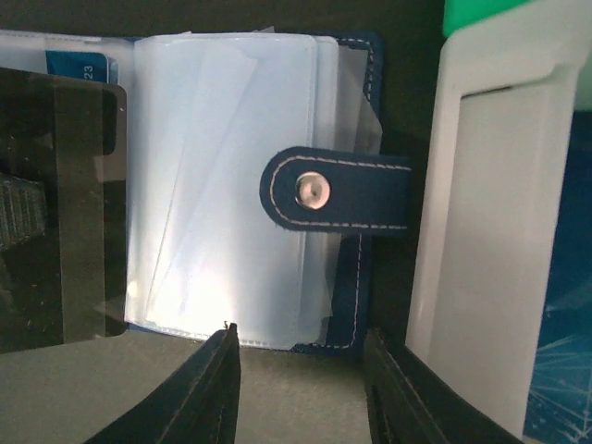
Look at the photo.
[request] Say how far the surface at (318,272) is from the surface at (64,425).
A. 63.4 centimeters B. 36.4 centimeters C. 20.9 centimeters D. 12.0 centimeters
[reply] D
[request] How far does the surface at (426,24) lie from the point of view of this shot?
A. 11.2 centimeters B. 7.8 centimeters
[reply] A
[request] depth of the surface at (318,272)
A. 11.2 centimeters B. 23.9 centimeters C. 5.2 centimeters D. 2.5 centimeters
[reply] A
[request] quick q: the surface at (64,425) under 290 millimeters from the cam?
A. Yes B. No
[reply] A
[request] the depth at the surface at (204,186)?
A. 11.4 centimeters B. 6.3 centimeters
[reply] A
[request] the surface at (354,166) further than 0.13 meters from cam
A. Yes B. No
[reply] B
